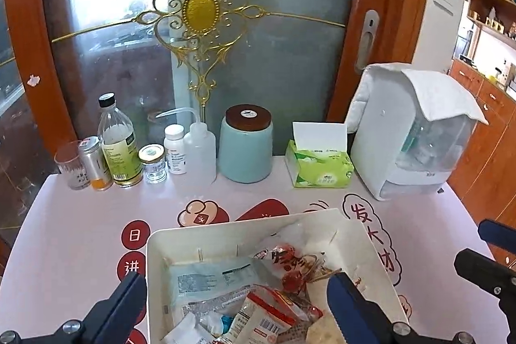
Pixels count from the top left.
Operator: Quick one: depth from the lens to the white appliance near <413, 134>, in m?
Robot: It's 0.368 m away.
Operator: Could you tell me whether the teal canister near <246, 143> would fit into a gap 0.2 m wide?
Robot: yes
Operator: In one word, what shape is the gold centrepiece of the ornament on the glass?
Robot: Round
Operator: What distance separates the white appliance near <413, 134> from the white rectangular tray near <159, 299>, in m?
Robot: About 0.501 m, straight-line.
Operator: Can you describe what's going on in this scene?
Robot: A table with a pale covering printed with red Chinese characters stands in front of a framed glass panel with a gold ornament. Bottles, jars and other household items are lined up along the back, and an open bin full of packets sits at the front. Dark gripper parts reach in from the bottom of the view.
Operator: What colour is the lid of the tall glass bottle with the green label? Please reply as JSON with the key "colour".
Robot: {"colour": "black"}
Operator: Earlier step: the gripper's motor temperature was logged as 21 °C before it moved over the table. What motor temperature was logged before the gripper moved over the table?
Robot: The logged motor temperature was 21 °C.
